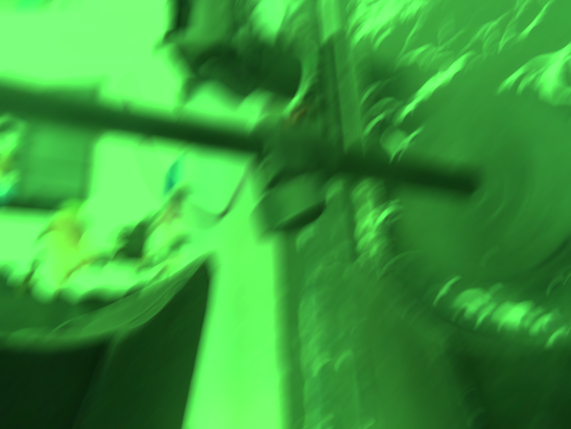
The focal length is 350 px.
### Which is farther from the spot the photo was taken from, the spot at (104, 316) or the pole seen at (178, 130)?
pole seen at (178, 130)

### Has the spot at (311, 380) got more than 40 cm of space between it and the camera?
no

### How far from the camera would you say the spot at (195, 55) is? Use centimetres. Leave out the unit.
29.8

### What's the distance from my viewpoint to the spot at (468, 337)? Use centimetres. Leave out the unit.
6.5

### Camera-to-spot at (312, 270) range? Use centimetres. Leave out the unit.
34.8

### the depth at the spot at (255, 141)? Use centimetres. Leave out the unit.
12.5

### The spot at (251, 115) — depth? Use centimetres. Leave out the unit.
51.2

